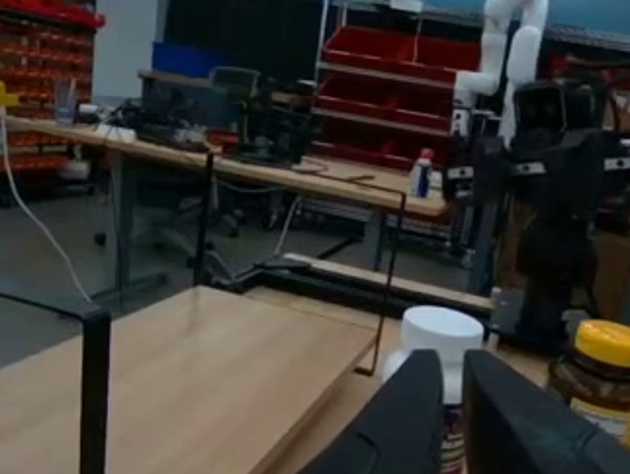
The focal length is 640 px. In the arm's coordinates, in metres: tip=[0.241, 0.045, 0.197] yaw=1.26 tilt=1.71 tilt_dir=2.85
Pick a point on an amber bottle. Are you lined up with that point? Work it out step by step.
Amber bottle: pixel (609, 382)
Spot straight below the gripper: below the image
Offset right in the image ≈ 0.147 m
Offset up in the image ≈ 0.293 m
Image right, in the arm's axes = (cos(yaw), sin(yaw)) = (cos(1.26), sin(1.26)) = (0.306, 0.952)
Image up, in the arm's axes = (-sin(yaw), cos(yaw)) = (-0.952, 0.306)
Move = offset right × image right + offset up × image up = 0.147 × (0.306, 0.952) + 0.293 × (-0.952, 0.306) = (-0.234, 0.230) m
Goal = tip + move = (0.241, 0.045) + (-0.234, 0.230) = (0.007, 0.275) m
Distance to move = √((-0.234)² + 0.230²) = 0.328 m
Lined up (within 0.02 m)? 0.328 ≥ 0.02, so no
